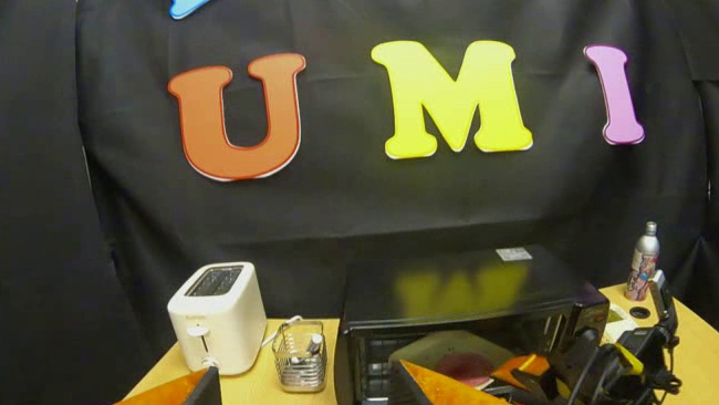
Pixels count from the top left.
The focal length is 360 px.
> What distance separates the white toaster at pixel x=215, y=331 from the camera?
approx. 45.2 centimetres
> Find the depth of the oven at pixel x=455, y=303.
approx. 37.1 centimetres
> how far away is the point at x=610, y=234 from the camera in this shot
approx. 74.0 centimetres
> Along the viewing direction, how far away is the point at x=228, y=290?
approx. 50.0 centimetres
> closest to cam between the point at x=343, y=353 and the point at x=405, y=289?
the point at x=343, y=353
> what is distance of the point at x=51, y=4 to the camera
approx. 45.6 centimetres
